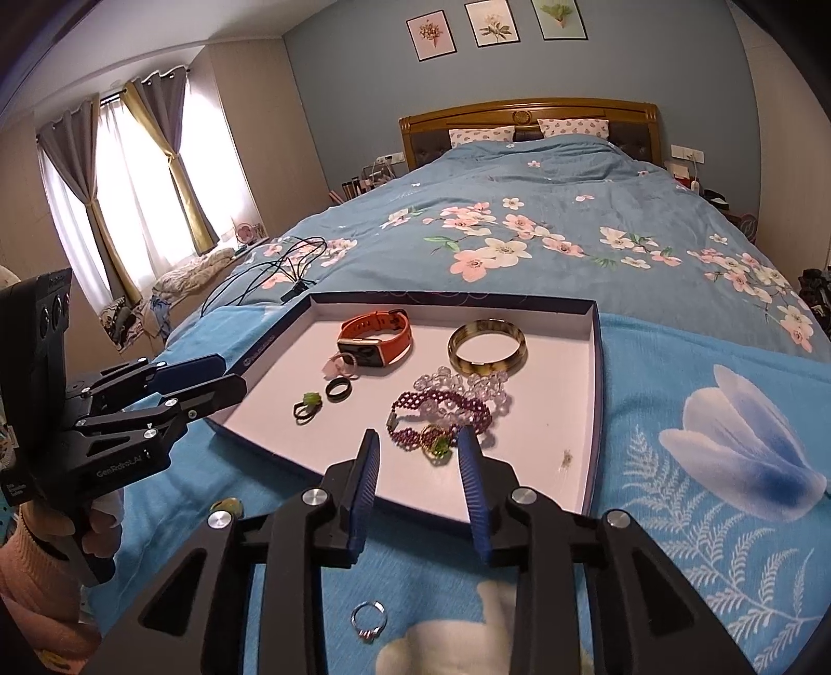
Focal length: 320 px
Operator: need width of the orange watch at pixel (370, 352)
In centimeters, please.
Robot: 6.3 cm
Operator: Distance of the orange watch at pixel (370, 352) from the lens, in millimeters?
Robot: 256 mm
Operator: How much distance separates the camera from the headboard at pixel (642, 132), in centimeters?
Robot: 117.7 cm
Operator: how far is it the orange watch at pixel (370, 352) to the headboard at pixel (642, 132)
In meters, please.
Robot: 2.151 m
